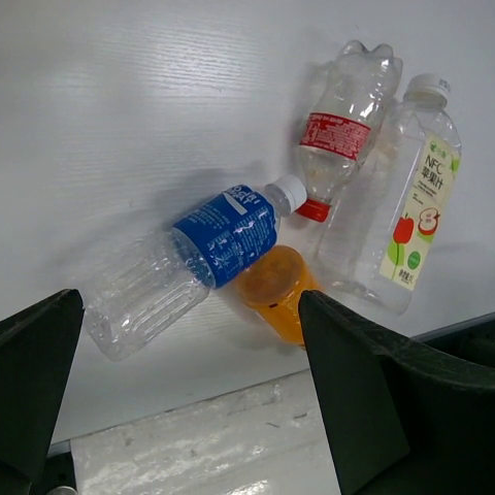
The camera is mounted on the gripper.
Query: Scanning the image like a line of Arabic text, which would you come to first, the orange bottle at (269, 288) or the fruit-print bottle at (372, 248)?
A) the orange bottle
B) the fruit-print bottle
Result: B
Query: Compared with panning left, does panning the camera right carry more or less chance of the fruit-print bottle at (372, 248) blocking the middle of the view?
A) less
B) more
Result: B
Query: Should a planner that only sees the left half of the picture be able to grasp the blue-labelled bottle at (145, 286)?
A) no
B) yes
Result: B
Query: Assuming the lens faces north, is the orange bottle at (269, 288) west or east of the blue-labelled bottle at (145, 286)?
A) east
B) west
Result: A
